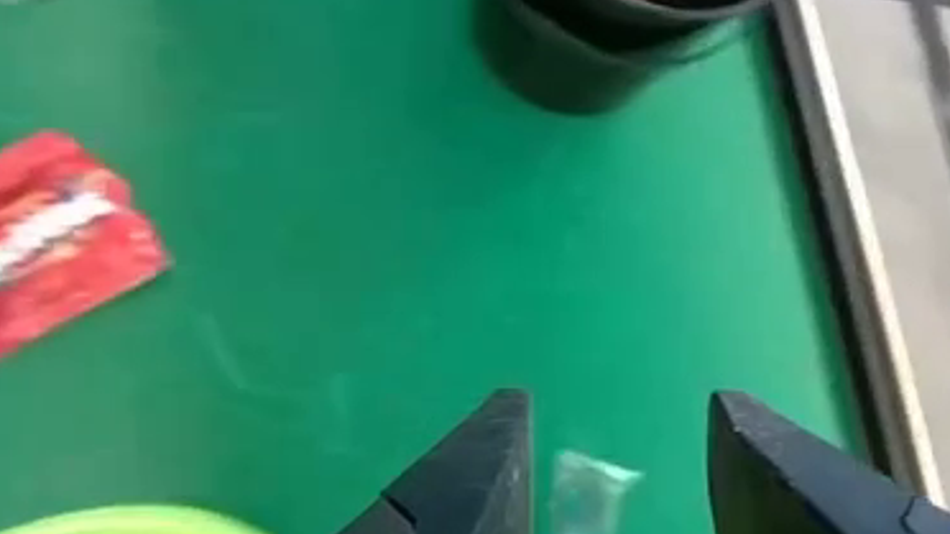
distance, fingertips to the red packet near (34, 241) (cm)	31.7
